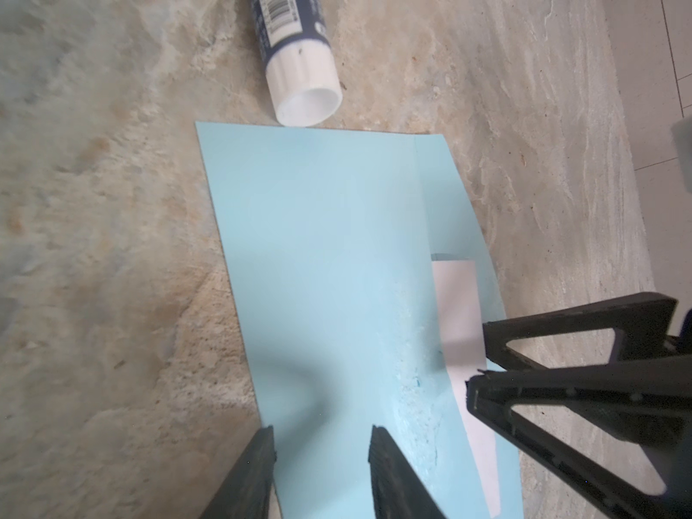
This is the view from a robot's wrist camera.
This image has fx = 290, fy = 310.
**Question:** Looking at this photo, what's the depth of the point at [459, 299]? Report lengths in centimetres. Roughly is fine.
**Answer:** 16 cm

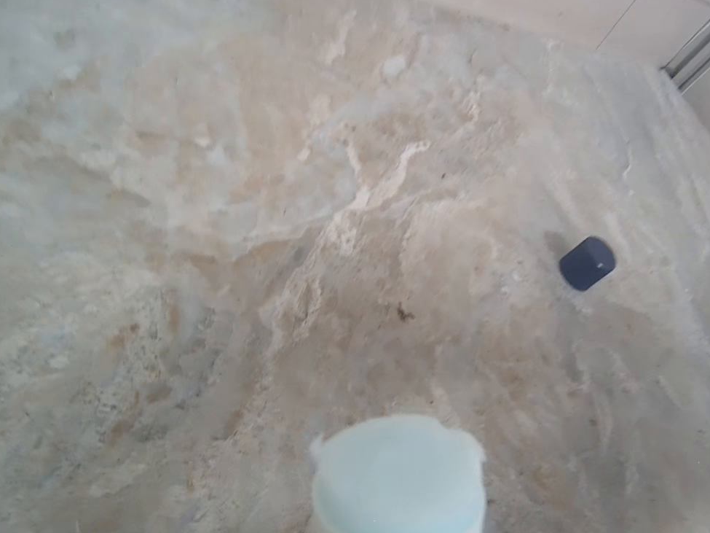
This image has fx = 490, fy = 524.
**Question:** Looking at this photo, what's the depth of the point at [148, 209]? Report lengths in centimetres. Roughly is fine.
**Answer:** 22 cm

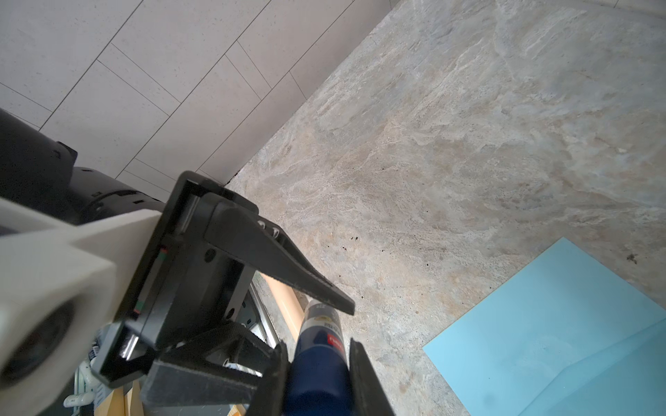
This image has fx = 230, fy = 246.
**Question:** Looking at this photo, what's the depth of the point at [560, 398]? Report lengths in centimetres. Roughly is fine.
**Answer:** 25 cm

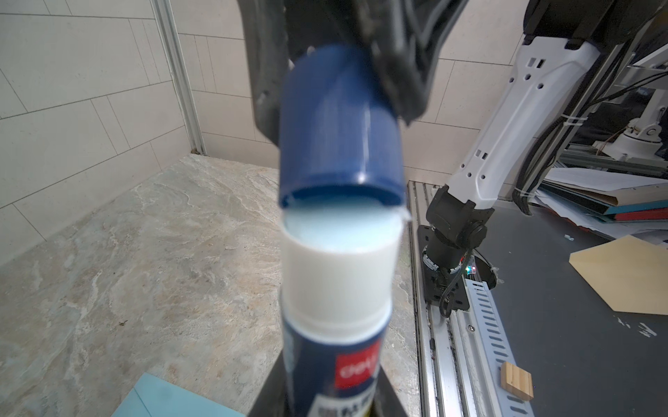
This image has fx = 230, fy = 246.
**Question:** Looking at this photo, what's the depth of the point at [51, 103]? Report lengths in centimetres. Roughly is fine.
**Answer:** 46 cm

